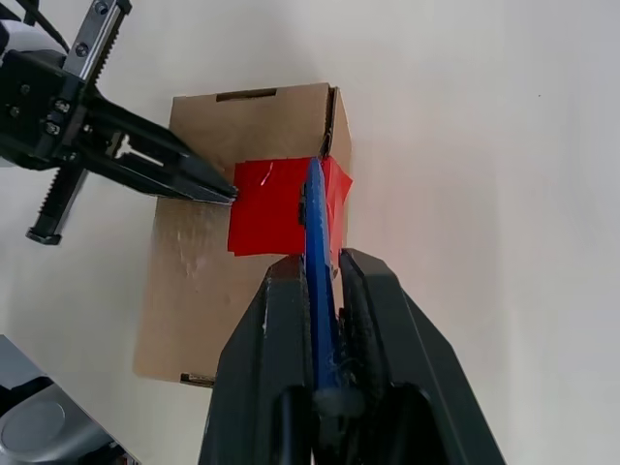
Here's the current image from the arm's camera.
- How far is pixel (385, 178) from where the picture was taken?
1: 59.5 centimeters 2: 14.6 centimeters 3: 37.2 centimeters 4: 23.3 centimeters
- 4
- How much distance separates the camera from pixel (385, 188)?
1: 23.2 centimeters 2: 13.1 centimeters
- 1
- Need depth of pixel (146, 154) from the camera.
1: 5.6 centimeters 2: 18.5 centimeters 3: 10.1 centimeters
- 2
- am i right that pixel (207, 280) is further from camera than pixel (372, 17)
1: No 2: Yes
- 1
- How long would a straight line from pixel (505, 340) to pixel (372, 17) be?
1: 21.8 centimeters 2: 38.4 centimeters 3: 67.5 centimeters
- 1
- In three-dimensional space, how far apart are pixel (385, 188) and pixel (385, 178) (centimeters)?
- 0.6 centimeters
